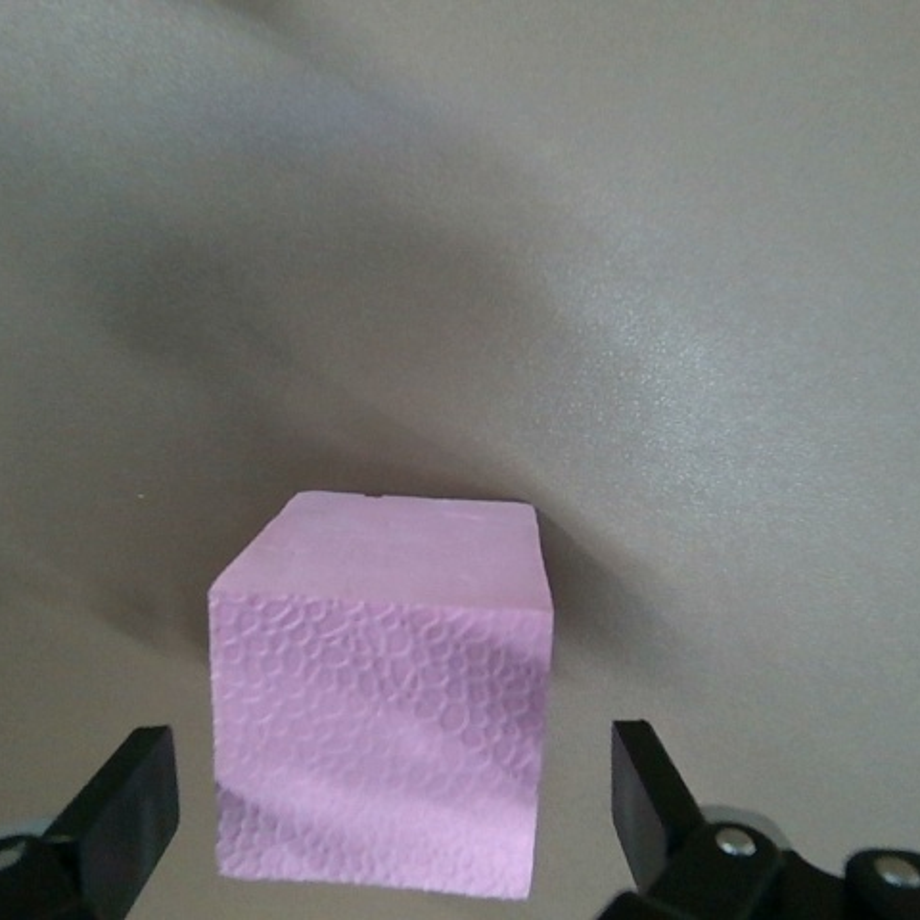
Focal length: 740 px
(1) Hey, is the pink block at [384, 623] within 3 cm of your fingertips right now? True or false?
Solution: False.
